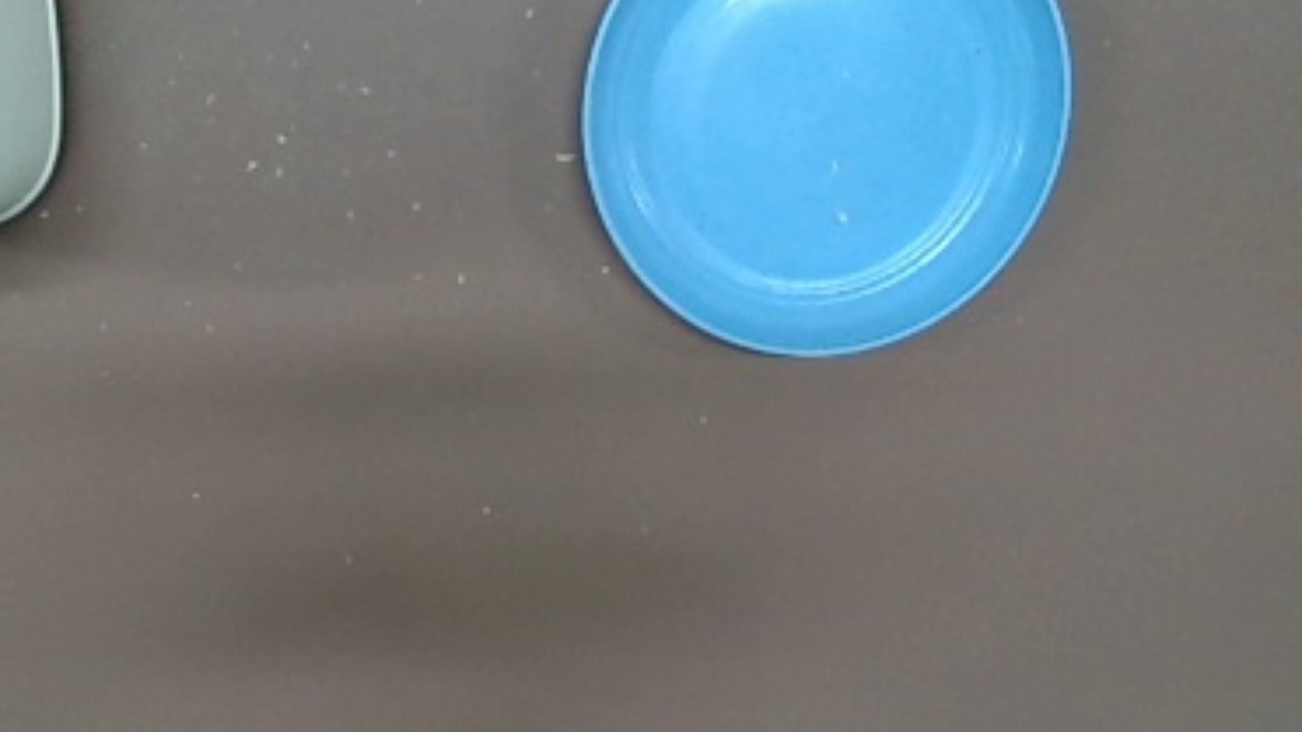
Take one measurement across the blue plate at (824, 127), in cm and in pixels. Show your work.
Real span ≈ 19.7 cm
Edge pixels: (586, 103), (1069, 103)
Apparent span = 1069 - 586 = 483 px
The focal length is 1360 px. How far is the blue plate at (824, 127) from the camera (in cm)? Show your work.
Depth = focal length · real span / apparent span = 1360 · 19.7 / 483 = 55.5 cm
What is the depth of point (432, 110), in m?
0.57
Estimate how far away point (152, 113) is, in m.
0.57
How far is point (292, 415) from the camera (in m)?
0.61
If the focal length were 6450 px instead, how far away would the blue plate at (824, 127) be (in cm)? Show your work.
Depth = focal length · real span / apparent span = 6450 · 19.7 / 483 = 263.1 cm
